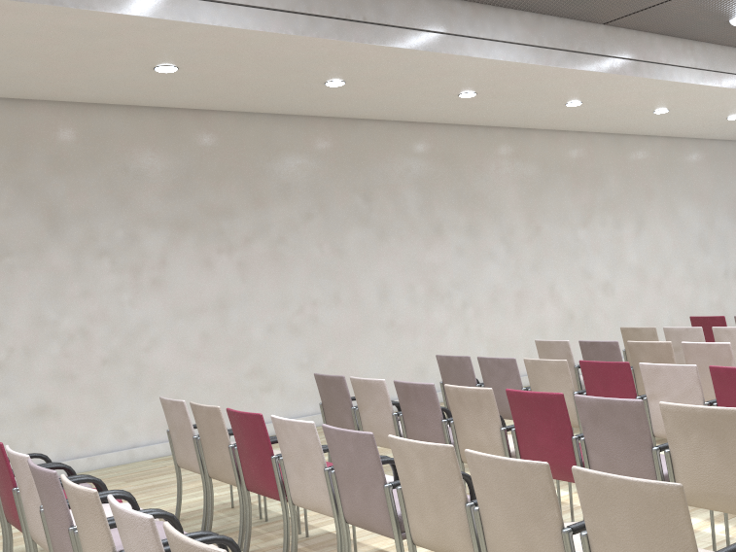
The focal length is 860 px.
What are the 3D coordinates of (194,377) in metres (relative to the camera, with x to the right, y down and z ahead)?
(-1.77, 1.04, 8.98)

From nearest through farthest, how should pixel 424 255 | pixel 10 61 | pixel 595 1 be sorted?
1. pixel 10 61
2. pixel 595 1
3. pixel 424 255

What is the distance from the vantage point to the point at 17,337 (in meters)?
8.06

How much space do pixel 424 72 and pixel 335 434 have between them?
483cm

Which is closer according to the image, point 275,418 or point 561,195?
point 275,418

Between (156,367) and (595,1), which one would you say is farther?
(156,367)

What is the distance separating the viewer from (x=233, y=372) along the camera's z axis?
9.22m

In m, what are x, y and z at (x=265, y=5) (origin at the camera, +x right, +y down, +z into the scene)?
(-0.76, -2.03, 6.51)

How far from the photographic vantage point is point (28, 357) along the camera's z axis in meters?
8.11

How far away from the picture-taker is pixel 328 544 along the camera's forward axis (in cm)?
527

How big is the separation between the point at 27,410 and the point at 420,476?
5534 mm

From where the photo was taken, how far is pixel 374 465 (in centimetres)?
397

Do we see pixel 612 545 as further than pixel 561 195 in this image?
No

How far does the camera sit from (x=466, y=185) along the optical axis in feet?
36.6

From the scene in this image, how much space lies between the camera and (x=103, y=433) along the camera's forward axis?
8.45 m

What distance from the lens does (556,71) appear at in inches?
332

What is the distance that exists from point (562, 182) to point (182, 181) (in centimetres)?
567

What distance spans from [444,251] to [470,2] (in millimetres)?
3881

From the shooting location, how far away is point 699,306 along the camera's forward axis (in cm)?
1383

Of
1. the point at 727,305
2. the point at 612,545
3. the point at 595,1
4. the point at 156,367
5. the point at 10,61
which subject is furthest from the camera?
the point at 727,305

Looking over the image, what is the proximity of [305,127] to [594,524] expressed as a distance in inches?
297

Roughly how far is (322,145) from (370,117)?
70 cm

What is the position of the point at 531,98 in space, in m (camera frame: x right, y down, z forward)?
(1.86, -2.02, 9.70)
